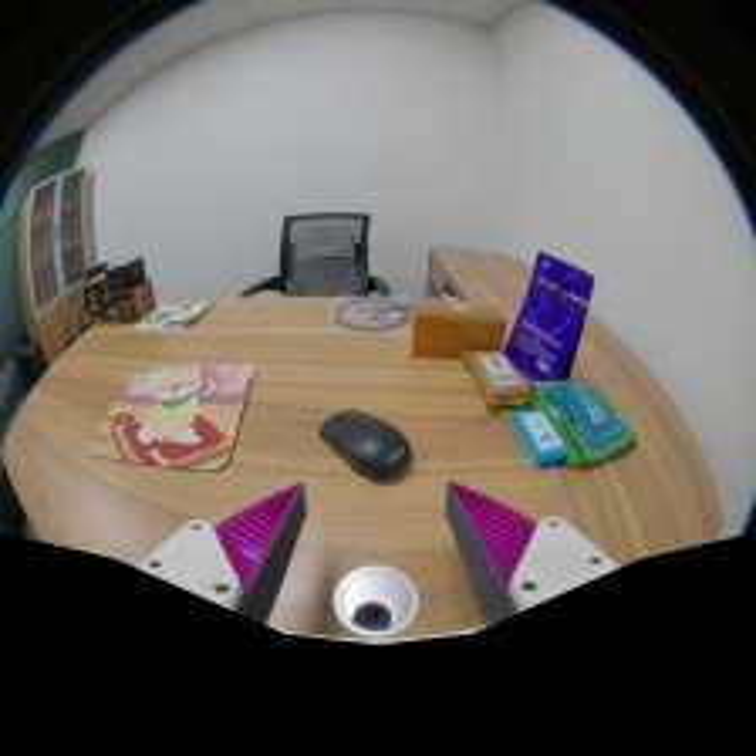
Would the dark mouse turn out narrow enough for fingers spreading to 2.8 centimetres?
no

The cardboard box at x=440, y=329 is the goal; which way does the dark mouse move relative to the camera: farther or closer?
farther

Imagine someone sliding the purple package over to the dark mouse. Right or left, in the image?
left

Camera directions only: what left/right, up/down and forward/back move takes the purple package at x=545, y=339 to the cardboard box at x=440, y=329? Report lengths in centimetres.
left 16.5 centimetres, up 1.5 centimetres, forward 4.0 centimetres

